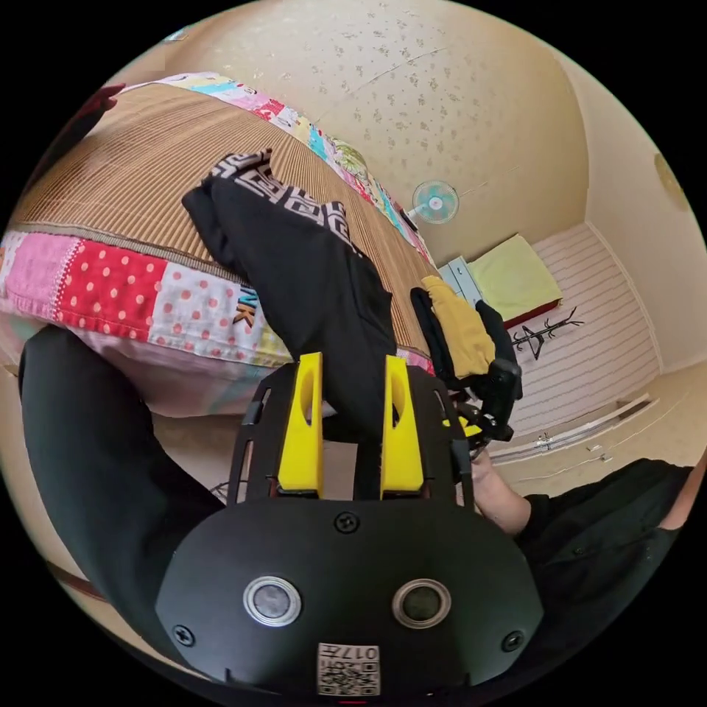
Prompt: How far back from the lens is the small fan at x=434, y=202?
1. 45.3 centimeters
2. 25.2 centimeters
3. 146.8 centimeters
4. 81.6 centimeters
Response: 3. 146.8 centimeters

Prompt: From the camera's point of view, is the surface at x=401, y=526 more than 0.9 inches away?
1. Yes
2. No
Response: 1. Yes

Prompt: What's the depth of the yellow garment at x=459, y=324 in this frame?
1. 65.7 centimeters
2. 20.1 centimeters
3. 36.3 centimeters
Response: 1. 65.7 centimeters

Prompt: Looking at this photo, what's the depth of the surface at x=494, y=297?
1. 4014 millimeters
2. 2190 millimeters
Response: 2. 2190 millimeters

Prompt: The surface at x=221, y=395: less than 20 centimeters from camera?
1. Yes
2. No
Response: 2. No

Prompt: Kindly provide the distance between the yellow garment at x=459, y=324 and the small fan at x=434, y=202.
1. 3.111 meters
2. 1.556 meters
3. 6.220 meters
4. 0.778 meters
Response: 2. 1.556 meters

